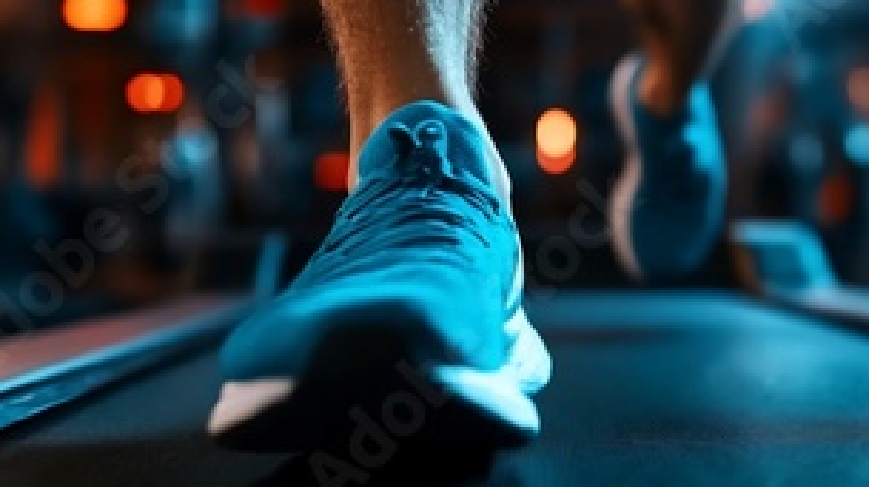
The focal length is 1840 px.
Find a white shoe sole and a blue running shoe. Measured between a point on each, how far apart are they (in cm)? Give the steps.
White shoe sole: at (386, 397), depth ≈ 63.3 cm
Blue running shoe: at (397, 311), depth ≈ 63.2 cm
Difference across the image ≈ 3.0 cm
Depth difference = 63.3 - 63.2 = 0.1 cm
Straight-line distance = √(difference across the image² + depth difference²) = √(3.0² + 0.1²) = 3.0 cm
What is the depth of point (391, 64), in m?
0.76
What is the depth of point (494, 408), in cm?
64.7
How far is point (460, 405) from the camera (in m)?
0.64
